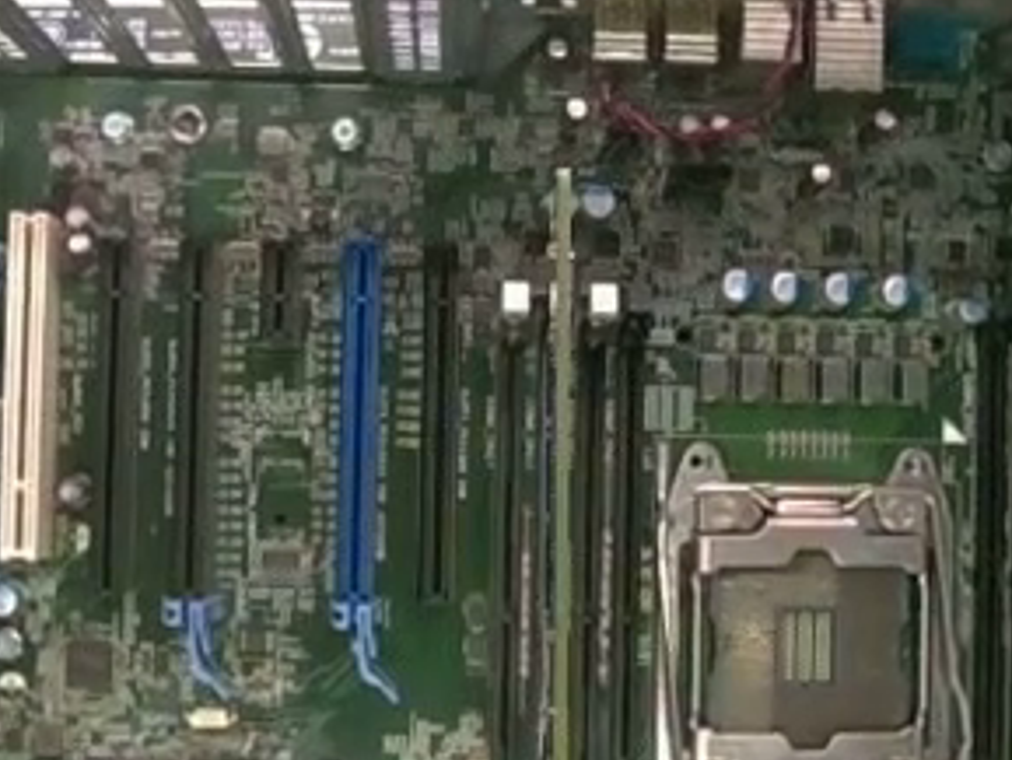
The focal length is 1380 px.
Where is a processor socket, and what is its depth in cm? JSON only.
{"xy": [810, 653], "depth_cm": 35.3}
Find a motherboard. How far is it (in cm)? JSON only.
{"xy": [723, 380], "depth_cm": 35.2}
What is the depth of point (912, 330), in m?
0.36
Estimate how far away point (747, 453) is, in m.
0.36
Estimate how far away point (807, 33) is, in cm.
33.5
